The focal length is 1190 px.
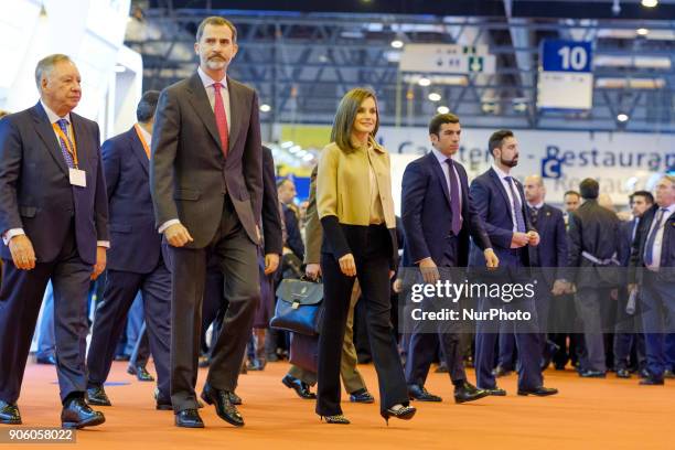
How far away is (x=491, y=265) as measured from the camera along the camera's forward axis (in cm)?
655

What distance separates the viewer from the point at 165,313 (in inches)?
230

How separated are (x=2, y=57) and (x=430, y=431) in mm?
4688

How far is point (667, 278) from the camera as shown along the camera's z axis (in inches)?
375

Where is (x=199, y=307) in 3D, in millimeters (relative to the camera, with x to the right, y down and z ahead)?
(-562, 334, 4832)

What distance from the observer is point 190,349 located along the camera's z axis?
4.80 meters

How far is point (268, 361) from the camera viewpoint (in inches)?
441

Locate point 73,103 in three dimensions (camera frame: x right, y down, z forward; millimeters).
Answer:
(-1093, -504, 4922)

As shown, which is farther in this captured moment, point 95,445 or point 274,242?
point 274,242

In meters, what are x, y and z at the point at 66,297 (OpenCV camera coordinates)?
(-1.09, 0.29, 4.80)

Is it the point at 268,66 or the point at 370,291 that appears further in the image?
the point at 268,66

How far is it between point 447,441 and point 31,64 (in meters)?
5.28

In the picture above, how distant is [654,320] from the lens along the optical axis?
945cm

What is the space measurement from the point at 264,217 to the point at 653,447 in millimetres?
1928

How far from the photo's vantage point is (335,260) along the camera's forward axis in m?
5.08

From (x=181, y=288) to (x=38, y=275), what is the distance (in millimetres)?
604

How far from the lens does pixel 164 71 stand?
29797 mm

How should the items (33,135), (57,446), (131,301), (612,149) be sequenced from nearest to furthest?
(57,446) < (33,135) < (131,301) < (612,149)

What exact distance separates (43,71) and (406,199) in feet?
7.33

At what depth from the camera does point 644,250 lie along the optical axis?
384 inches

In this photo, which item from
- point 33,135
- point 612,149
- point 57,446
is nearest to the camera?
point 57,446

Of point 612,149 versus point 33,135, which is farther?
point 612,149

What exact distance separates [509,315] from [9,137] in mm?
3695
